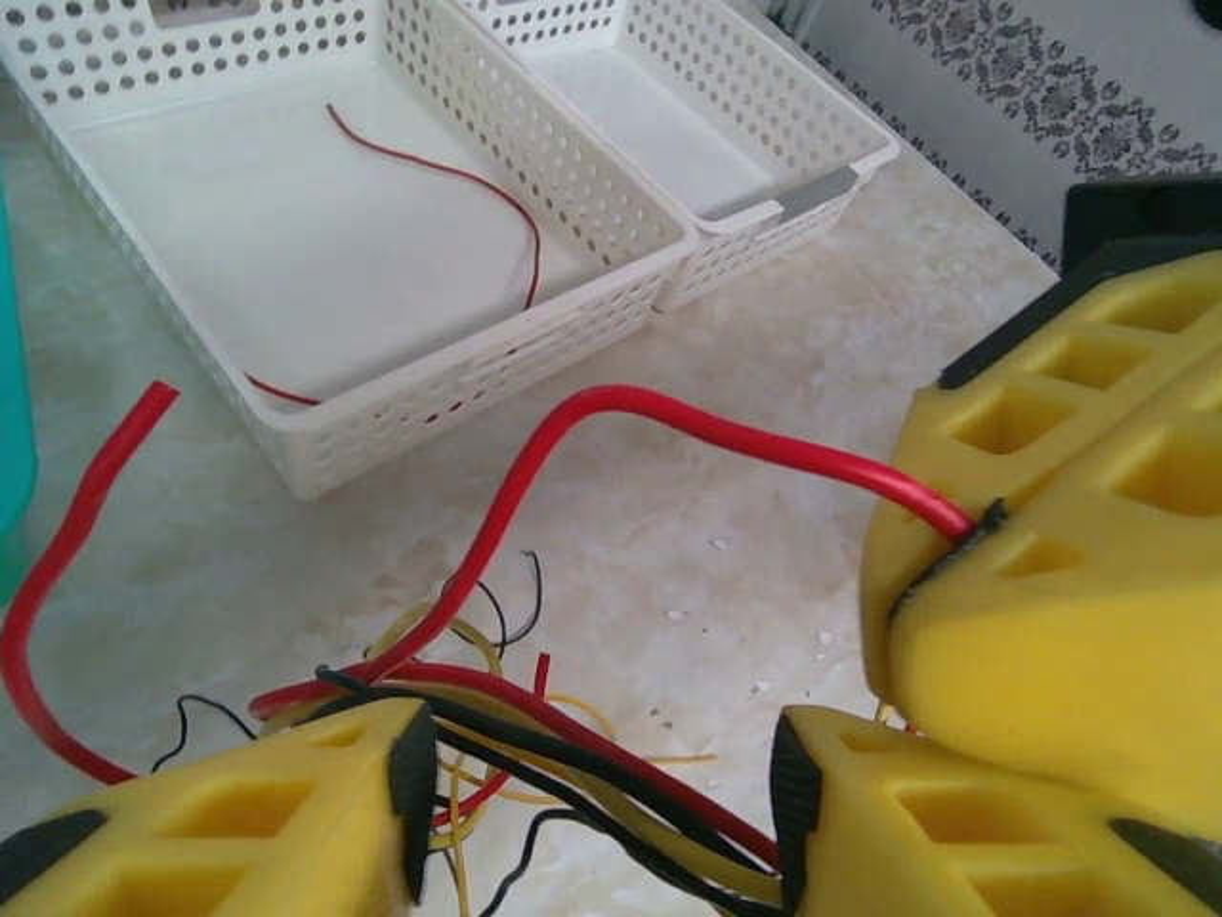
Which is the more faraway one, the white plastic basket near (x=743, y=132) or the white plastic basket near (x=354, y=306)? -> the white plastic basket near (x=743, y=132)
